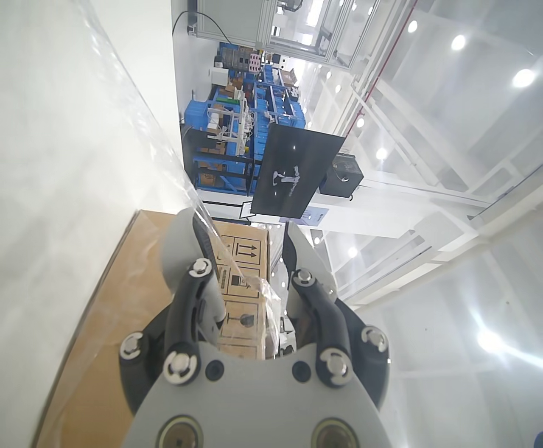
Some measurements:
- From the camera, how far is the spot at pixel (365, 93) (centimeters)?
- 466.0 cm or so.
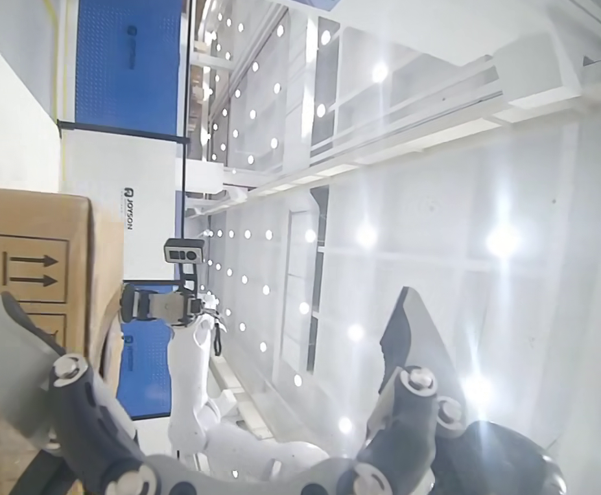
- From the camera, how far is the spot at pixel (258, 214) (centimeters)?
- 679.7 cm or so.
